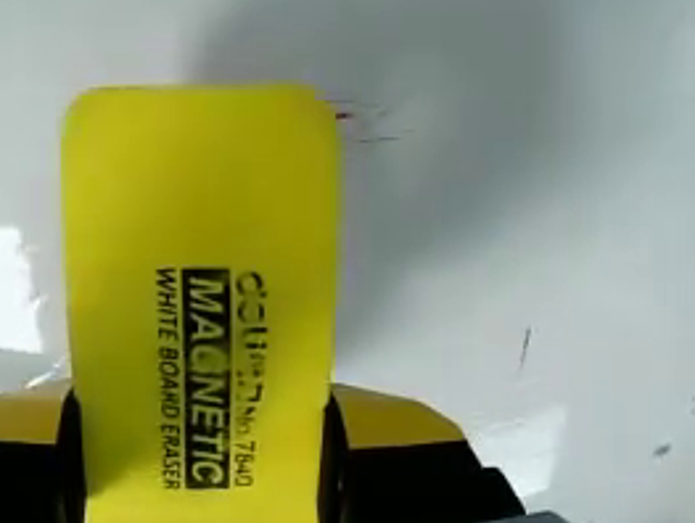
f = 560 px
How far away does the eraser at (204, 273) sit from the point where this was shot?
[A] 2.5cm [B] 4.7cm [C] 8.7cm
C
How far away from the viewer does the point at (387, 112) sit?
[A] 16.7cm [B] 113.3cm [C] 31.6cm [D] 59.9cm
A
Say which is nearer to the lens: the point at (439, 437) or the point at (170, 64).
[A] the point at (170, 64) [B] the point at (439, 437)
B
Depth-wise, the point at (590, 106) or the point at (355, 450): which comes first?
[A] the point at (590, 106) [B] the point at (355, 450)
B
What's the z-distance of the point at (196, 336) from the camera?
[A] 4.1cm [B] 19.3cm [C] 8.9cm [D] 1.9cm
C
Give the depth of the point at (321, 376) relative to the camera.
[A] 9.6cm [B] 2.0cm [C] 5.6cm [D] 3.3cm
A
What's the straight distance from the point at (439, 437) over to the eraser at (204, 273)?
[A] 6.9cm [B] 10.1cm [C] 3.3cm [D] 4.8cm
D
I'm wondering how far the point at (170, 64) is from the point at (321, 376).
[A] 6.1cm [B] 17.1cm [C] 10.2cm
C
